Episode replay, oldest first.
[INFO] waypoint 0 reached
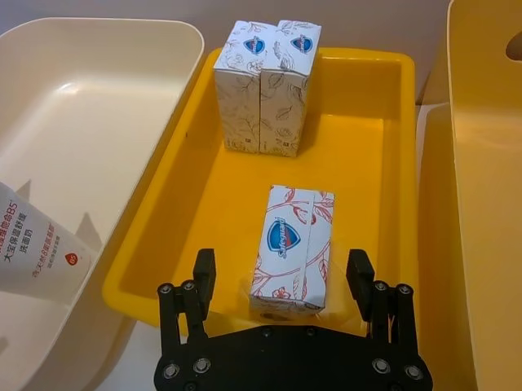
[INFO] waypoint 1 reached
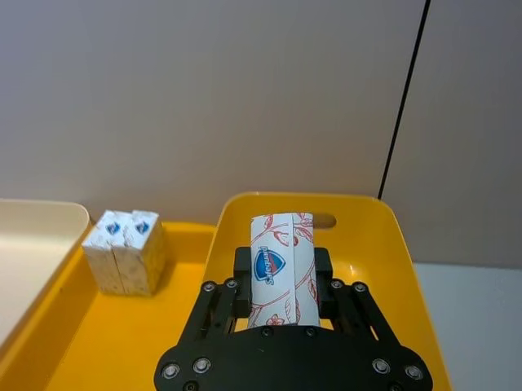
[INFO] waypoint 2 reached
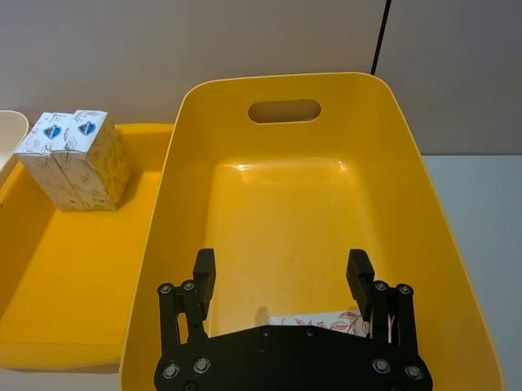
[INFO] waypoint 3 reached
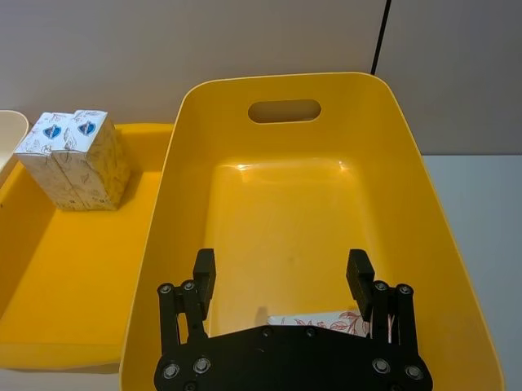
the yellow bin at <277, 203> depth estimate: 0.376 m
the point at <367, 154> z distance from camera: 0.362 m
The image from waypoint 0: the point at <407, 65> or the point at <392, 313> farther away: the point at <407, 65>
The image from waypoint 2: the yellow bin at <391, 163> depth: 0.301 m
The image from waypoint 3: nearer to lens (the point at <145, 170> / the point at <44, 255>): the point at <44, 255>
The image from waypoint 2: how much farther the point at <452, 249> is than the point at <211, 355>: 0.091 m
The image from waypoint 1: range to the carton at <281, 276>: 0.150 m
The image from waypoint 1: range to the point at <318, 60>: 0.303 m
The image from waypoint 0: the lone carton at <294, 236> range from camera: 0.158 m
